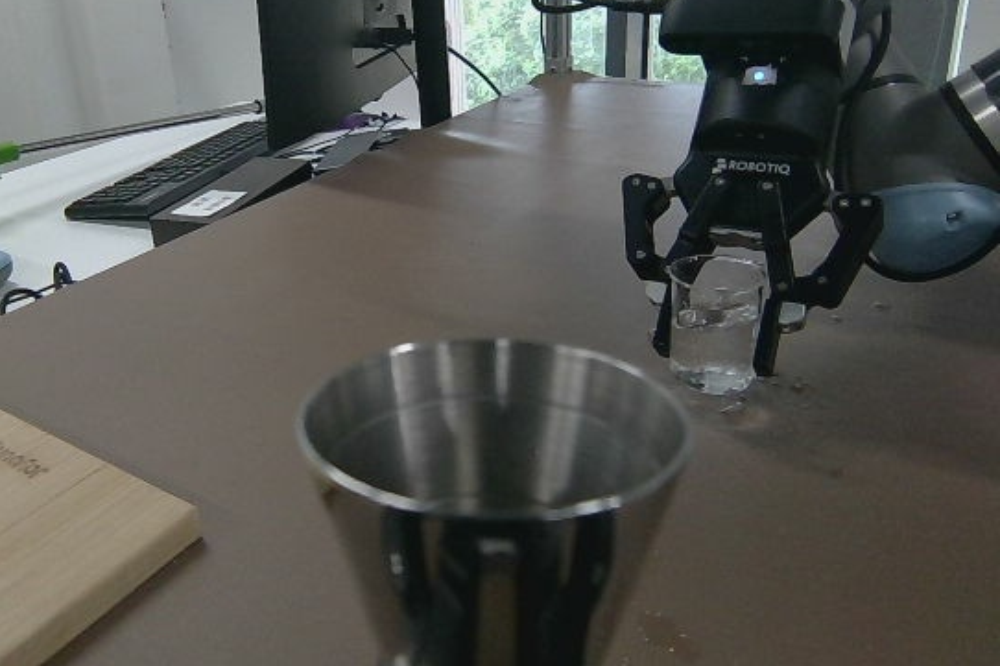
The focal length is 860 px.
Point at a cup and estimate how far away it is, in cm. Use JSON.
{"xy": [539, 539], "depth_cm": 18.2}
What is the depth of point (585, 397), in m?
0.250
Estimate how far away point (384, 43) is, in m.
1.101
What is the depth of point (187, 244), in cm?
74.5
